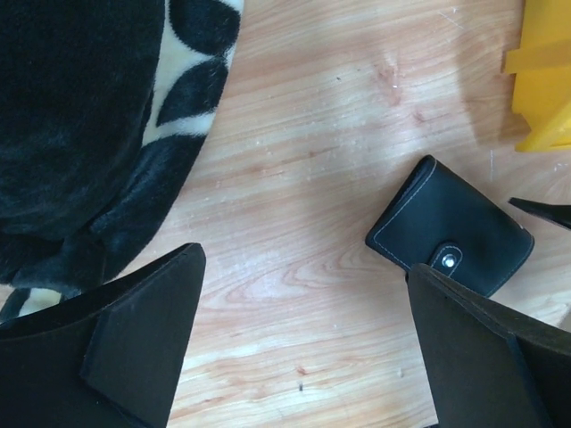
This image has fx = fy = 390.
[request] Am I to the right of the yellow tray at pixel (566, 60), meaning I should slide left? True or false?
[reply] False.
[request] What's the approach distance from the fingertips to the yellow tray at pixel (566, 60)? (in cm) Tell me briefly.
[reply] Looks like 11.4 centimetres.
